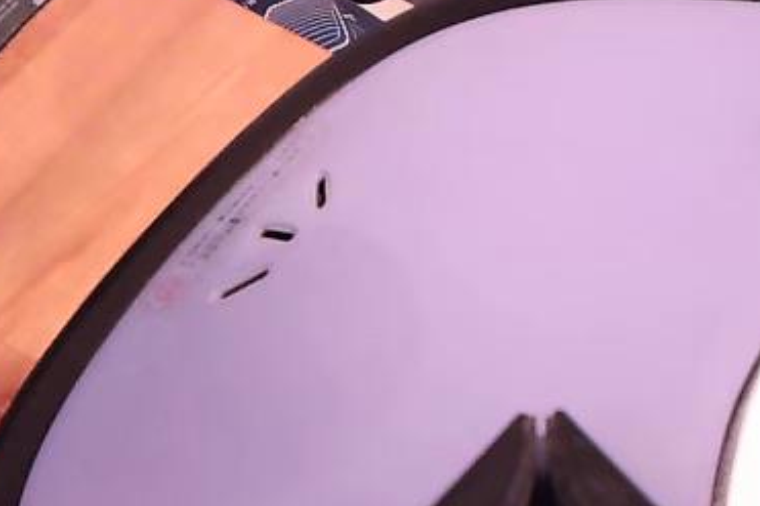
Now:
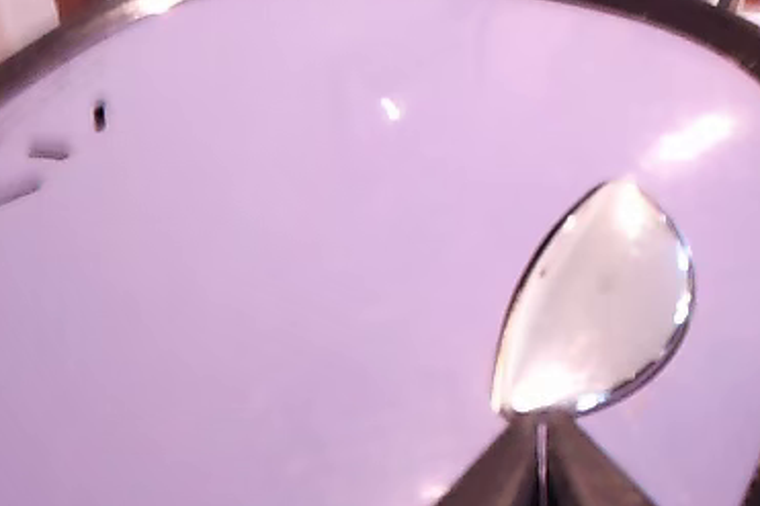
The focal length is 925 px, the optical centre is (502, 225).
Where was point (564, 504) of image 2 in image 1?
on the gripper
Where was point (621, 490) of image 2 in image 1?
on the gripper
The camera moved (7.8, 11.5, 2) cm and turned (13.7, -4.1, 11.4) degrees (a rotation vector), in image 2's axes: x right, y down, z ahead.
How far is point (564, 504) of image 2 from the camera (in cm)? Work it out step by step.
Same point in image 1: it moves with the camera, so can't triangulate
Depth: about 10.6 cm
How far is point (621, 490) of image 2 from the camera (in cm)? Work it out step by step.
Same point in image 1: it moves with the camera, so can't triangulate
Depth: about 10.5 cm
